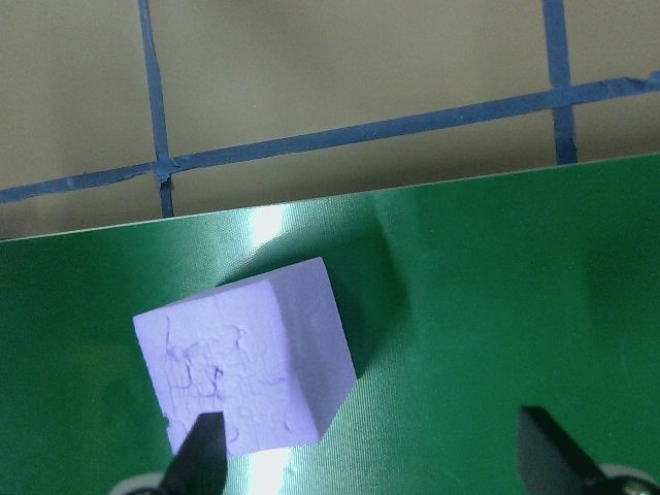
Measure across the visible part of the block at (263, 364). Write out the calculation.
Real span ≈ 8.2 cm
Opposite edges: (157, 397), (346, 340)
Span in the image = √((346 - 157)² + (397 - 340)²) = 197 px
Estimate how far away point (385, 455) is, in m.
0.22
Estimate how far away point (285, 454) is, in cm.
23.2
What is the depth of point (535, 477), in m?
0.13
